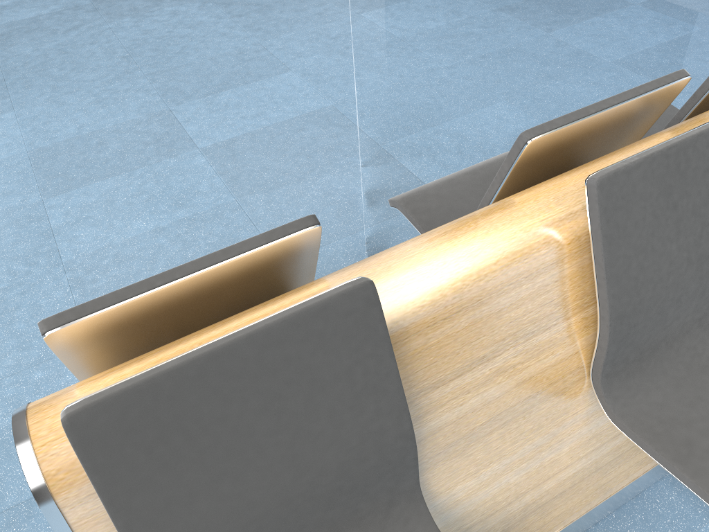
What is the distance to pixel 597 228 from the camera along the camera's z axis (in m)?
1.17

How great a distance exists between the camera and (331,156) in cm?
287

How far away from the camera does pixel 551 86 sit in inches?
127

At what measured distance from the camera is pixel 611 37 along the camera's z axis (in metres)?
3.61

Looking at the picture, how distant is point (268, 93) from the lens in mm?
3367

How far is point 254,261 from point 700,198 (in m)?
0.92

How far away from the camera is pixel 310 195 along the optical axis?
2656mm

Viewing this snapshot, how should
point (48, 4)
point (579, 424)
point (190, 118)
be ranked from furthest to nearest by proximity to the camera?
point (48, 4) > point (190, 118) > point (579, 424)

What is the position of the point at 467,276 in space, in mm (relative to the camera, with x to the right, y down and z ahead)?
(211, 19, 1153)

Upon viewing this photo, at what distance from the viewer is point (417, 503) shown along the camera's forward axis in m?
1.19

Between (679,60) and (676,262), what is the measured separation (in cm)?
259

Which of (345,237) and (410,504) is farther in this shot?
(345,237)

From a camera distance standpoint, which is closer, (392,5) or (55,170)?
(55,170)

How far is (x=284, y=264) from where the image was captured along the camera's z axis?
1.16m

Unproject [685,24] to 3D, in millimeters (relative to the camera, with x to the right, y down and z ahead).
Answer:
(1986, -1447, 3681)

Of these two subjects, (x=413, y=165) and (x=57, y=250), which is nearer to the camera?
(x=57, y=250)

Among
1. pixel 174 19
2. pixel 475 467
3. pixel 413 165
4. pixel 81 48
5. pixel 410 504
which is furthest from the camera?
pixel 174 19

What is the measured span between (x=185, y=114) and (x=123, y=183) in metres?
0.64

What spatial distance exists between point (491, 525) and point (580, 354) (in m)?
0.43

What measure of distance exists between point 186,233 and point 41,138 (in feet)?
4.08

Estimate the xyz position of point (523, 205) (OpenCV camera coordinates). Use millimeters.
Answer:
(346, -124, 1255)

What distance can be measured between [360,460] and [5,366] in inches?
61.0

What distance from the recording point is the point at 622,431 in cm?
135
